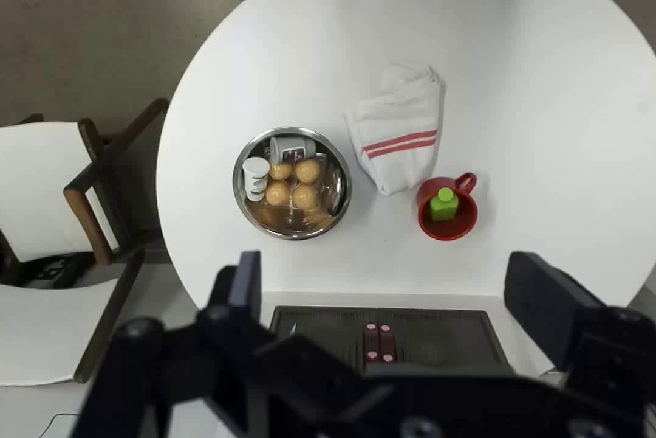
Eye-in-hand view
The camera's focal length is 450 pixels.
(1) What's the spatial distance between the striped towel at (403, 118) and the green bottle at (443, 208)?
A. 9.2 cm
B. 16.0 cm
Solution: B
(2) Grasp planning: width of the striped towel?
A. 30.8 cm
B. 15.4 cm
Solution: B
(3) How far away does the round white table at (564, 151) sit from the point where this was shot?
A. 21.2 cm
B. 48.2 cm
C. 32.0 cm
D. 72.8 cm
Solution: D
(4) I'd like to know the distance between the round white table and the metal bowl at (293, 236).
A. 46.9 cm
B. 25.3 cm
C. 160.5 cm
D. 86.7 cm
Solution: A
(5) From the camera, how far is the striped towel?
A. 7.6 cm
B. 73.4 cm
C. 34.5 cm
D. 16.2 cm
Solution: B
